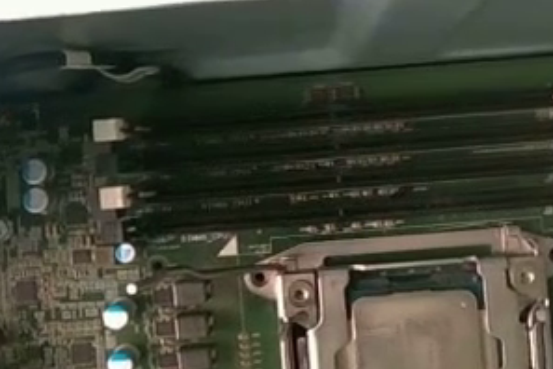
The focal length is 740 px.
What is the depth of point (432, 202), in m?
0.232
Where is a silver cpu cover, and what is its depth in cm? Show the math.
Position in the image: (431, 325)
Edges: (285, 367), (552, 344)
Size in the image = sqrt((552 - 285)^2 + (367 - 344)^2) = 268 px
True size: about 8.2 cm
Depth = focal length * true size / size in the image = 740 * 8.2 / 268 = 22.6 cm
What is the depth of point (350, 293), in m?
0.228
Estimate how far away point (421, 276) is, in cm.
22.9
